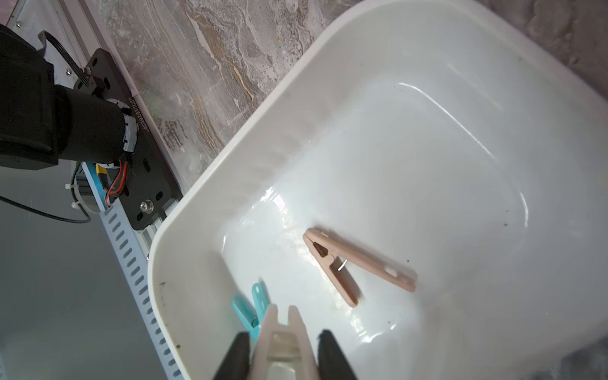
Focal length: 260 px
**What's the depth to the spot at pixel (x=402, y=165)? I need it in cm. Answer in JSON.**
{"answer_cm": 18.3}

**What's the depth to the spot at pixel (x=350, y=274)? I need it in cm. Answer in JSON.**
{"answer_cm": 19.1}

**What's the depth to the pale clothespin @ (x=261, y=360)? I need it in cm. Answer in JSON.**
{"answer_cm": 7.8}

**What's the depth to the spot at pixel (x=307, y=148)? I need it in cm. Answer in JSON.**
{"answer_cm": 20.0}

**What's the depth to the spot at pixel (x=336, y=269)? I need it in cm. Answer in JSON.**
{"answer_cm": 19.0}

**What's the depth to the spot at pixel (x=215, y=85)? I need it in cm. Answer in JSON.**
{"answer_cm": 23.9}

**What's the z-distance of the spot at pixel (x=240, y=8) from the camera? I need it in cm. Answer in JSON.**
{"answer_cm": 23.2}

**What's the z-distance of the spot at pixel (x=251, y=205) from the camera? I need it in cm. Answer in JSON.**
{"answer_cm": 21.6}

